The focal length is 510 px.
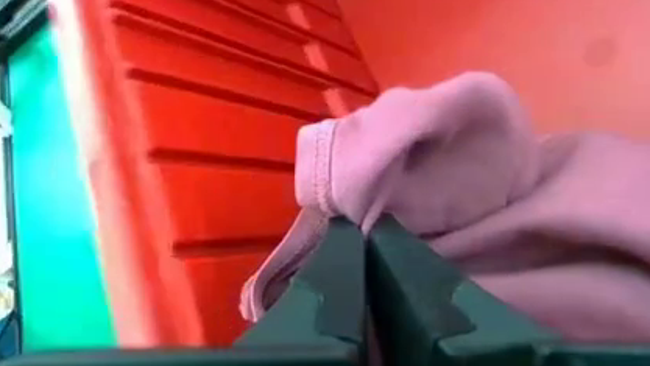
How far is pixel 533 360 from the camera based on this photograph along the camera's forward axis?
0.040m

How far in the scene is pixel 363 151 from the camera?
0.107 m

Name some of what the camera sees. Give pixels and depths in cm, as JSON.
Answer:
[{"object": "maroon garment", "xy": [541, 217], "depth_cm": 11.5}]

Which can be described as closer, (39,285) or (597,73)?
(597,73)

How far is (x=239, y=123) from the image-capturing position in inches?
7.50

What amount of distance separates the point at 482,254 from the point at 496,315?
0.174 feet

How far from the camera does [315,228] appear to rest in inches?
4.31

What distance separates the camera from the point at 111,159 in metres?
0.141

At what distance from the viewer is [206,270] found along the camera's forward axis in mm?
148

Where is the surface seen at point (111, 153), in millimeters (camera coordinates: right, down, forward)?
(-61, -8, 142)

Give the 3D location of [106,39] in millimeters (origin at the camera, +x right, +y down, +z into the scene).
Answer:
(-70, -46, 157)

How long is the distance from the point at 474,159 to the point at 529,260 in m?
0.028

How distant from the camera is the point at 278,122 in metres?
0.210

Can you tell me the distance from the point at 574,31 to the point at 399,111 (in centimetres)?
21.2

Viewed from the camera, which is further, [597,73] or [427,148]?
[597,73]

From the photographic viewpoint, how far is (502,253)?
0.117 meters

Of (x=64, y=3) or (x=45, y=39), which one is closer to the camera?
(x=64, y=3)

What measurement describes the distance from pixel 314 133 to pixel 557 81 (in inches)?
8.25
